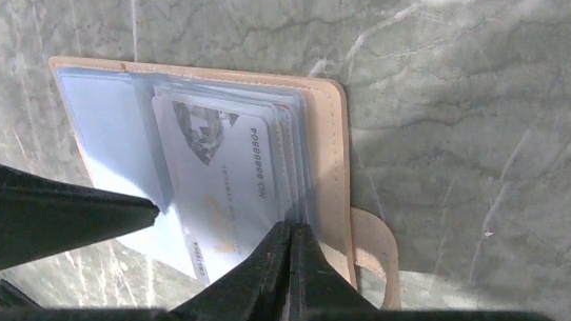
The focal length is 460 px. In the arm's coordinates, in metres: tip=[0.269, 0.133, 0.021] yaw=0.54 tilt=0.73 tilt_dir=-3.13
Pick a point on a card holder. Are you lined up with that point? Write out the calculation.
Card holder: at (106, 87)
Going straight down, the gripper lands at: (314, 215)
Error right in the image ≈ -0.099 m
Error up in the image ≈ 0.028 m
Image right, in the arm's axes = (cos(yaw), sin(yaw)) = (cos(0.54), sin(0.54)) = (0.858, 0.514)
Image up, in the arm's axes = (-sin(yaw), cos(yaw)) = (-0.514, 0.858)
Move = error right × image right + error up × image up = -0.099 × (0.858, 0.514) + 0.028 × (-0.514, 0.858) = (-0.099, -0.027) m
Goal = tip + move = (0.269, 0.133) + (-0.099, -0.027) = (0.170, 0.106) m
Length of the move = √((-0.099)² + (-0.027)²) = 0.103 m
Lined up (within 0.02 m)? 0.103 ≥ 0.02, so no
